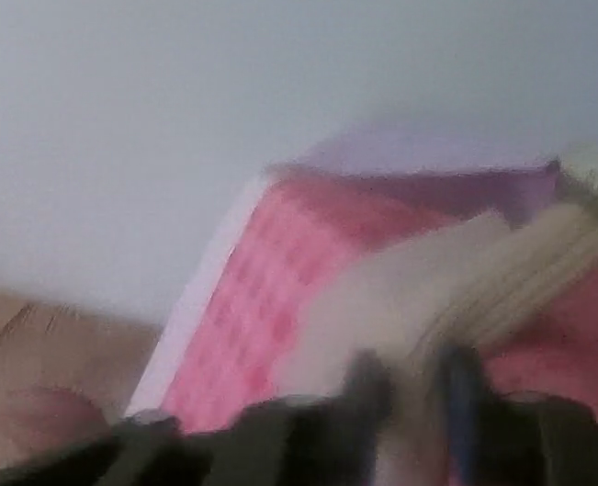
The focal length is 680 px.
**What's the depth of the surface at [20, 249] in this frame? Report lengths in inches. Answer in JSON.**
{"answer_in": 14.5}

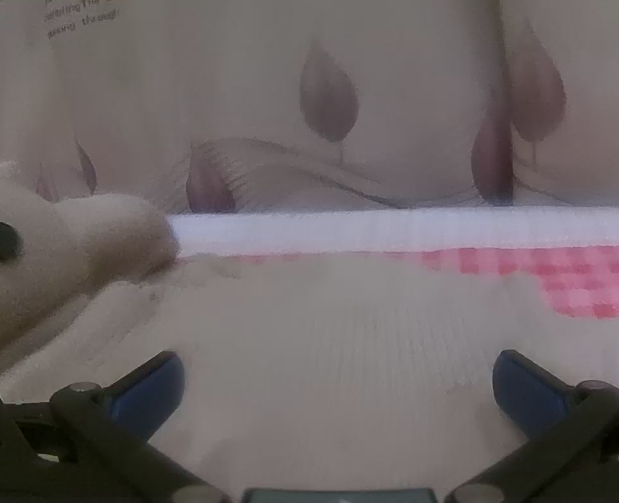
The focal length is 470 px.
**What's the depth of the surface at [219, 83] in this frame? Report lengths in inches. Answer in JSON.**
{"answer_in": 16.6}

